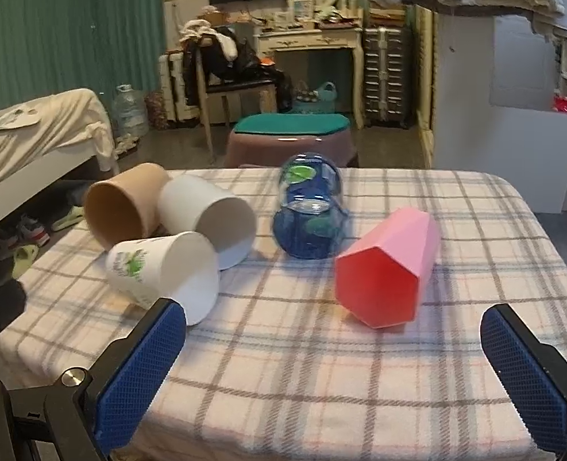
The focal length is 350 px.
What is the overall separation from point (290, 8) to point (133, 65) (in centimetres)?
180.4

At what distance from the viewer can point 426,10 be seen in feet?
5.38

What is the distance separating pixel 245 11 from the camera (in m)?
2.51

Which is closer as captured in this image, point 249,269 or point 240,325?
point 240,325

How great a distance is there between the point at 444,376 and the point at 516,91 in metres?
1.28

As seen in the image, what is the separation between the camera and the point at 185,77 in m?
1.91

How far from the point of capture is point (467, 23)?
3.023 feet

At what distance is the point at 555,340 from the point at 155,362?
260 mm

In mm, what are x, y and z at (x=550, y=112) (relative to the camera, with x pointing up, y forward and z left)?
(422, 979, -971)

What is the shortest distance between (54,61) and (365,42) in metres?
2.83

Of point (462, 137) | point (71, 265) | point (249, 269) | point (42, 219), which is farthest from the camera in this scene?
point (42, 219)

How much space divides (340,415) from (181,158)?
7.144 ft

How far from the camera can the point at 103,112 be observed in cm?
163.7

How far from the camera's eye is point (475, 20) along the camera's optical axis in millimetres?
906

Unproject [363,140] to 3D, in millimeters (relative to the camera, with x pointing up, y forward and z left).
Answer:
(569, 2153, -504)

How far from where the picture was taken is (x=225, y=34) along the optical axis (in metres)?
1.86

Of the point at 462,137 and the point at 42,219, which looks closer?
the point at 462,137

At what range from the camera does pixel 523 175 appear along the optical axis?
1144mm

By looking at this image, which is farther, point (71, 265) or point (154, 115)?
point (154, 115)

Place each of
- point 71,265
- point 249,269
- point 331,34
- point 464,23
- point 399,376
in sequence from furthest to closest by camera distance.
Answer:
point 331,34 > point 464,23 > point 71,265 > point 249,269 > point 399,376

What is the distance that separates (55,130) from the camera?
137.1 centimetres

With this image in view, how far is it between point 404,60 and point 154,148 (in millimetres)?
1858

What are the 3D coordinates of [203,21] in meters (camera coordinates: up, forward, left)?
(1.197, 1.783, 0.513)
